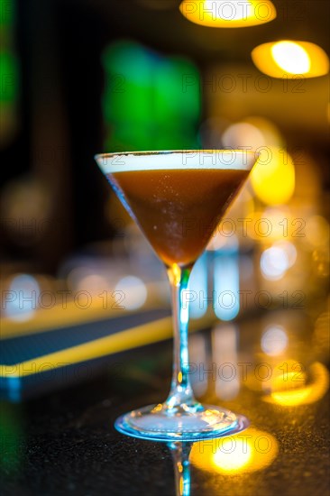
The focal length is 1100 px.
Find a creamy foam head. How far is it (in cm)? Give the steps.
Location: (176, 160)
Endpoints: (96, 160), (257, 157)
Apparent size = √((257 − 96)² + (160 − 157)²) = 161 px
Actual size ≈ 9.8 cm
Depth = focal length × actual size ÷ apparent size = 1100 × 9.8 ÷ 161 = 67.0 cm
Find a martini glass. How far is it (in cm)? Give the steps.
Location: (179, 242)
Endpoints: (177, 152), (179, 439)
Apparent size = √((179 − 177)² + (439 − 152)²) = 287 px
Actual size ≈ 18.0 cm
Depth = focal length × actual size ÷ apparent size = 1100 × 18.0 ÷ 287 = 69.0 cm
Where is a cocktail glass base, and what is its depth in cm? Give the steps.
Location: (180, 423)
Endpoints: (114, 424), (248, 422)
Apparent size = √((248 − 114)² + (424 − 422)²) = 134 px
Actual size ≈ 8.0 cm
Depth = focal length × actual size ÷ apparent size = 1100 × 8.0 ÷ 134 = 65.7 cm
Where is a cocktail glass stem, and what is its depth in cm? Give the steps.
Location: (181, 344)
Endpoints: (178, 265), (181, 411)
Apparent size = √((181 − 178)² + (411 − 265)²) = 146 px
Actual size ≈ 9.1 cm
Depth = focal length × actual size ÷ apparent size = 1100 × 9.1 ÷ 146 = 68.6 cm
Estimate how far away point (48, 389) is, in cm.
77.1
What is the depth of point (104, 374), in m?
0.828
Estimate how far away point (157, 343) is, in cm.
93.8
